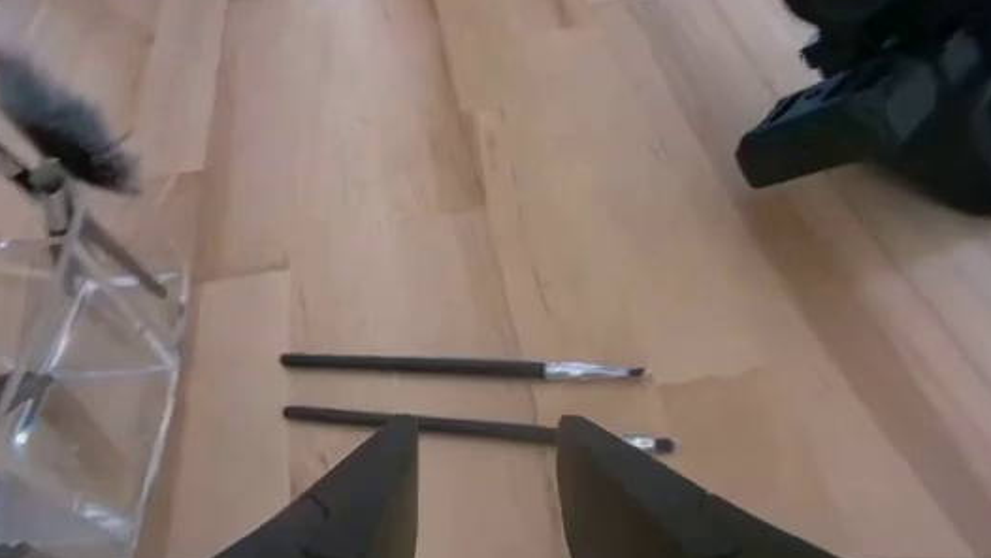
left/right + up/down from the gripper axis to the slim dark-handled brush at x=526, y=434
right by 2.2 cm, down by 5.5 cm

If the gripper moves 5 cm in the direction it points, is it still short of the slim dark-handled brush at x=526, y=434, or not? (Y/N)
Y

